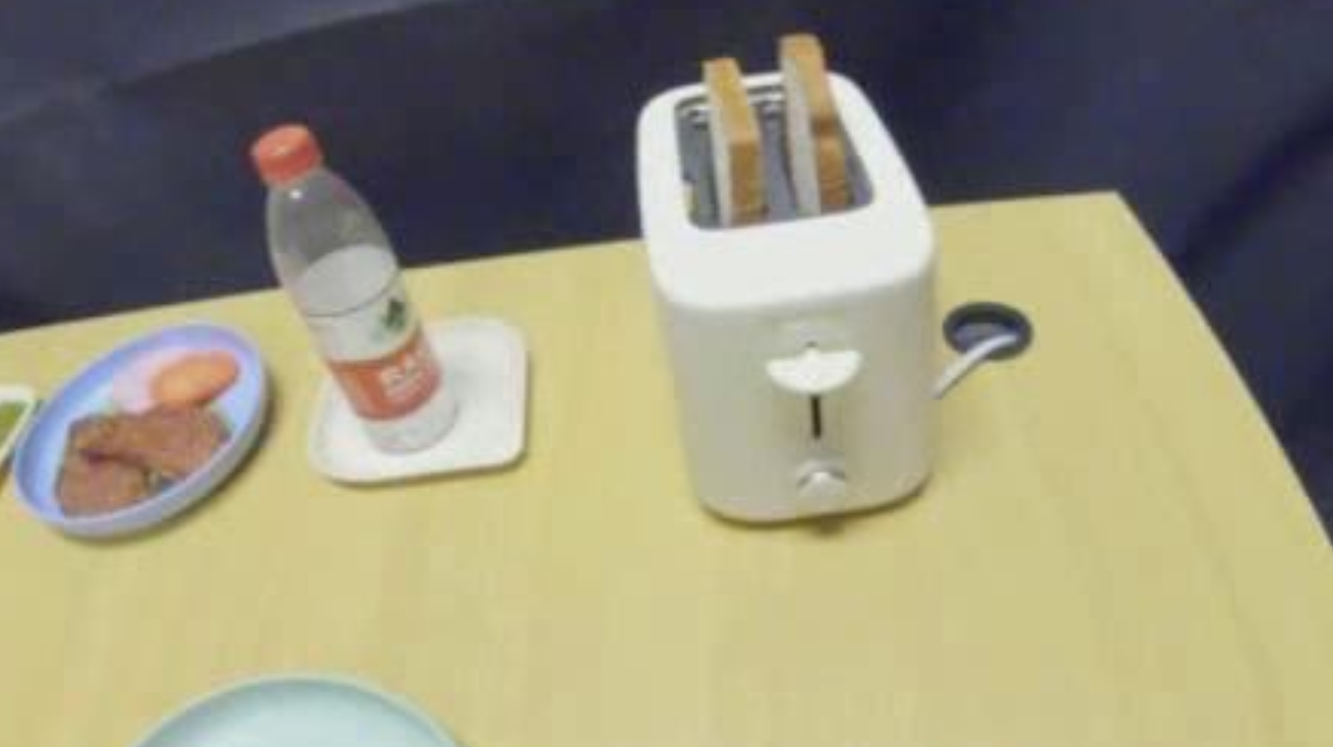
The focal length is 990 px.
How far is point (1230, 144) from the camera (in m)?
0.72
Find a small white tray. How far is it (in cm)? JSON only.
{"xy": [477, 349], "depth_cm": 65.6}
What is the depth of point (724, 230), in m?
0.44
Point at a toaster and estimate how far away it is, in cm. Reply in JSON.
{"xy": [788, 288], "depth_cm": 38.2}
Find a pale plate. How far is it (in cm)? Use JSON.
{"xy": [300, 736], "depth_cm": 43.3}
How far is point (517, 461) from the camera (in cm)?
57.5
